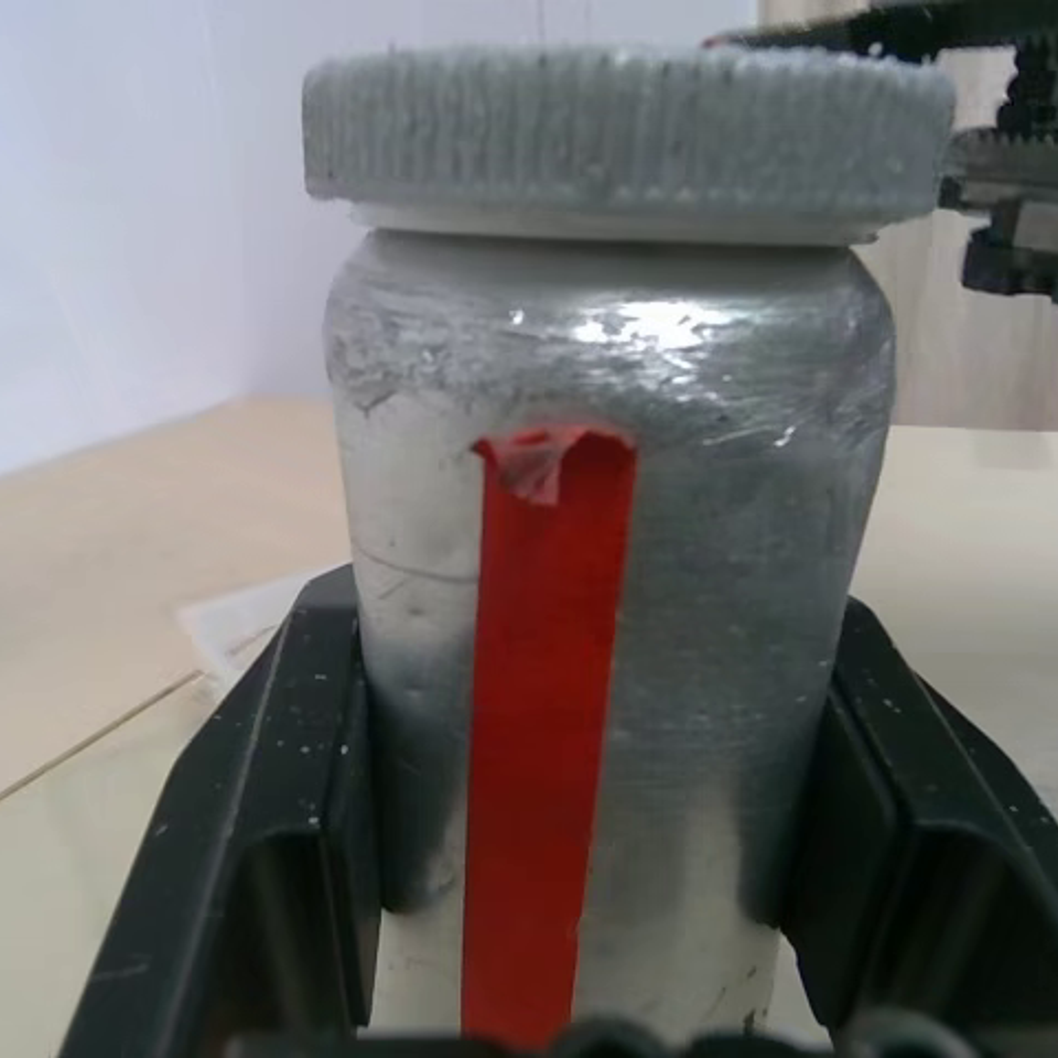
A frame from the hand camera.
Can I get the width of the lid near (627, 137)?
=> 0.011 metres
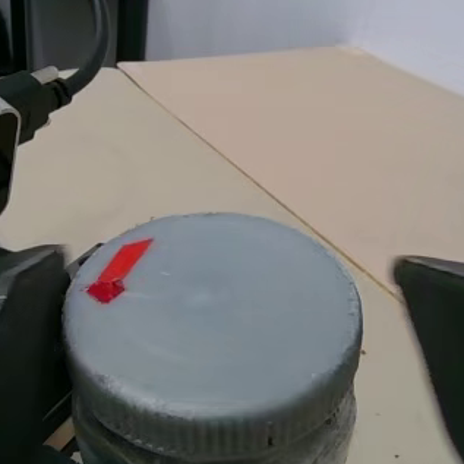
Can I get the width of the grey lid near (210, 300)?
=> 0.043 metres
